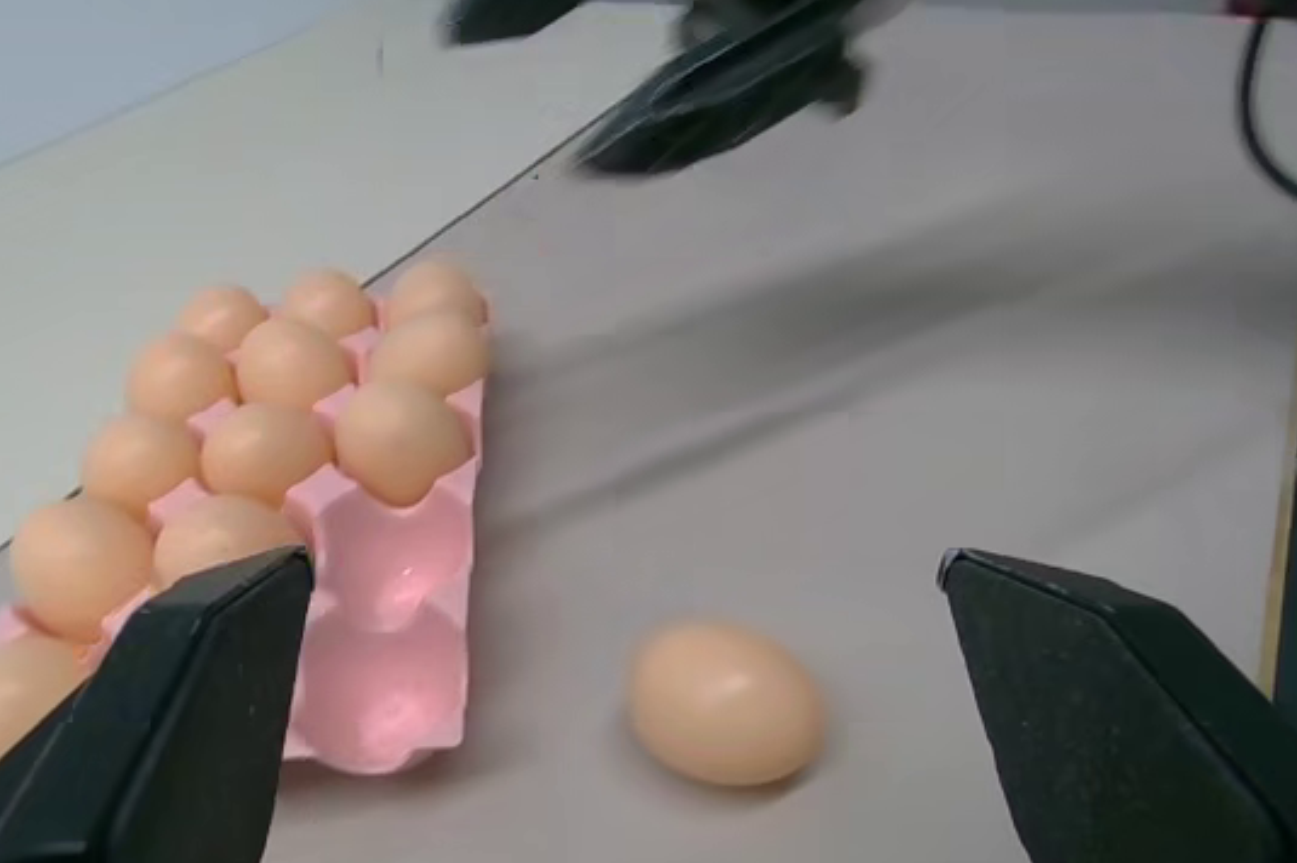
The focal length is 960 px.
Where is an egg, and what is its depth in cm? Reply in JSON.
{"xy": [723, 704], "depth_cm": 21.8}
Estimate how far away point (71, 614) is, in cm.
27.0
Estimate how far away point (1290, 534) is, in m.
0.266
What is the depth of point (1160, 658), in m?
0.072
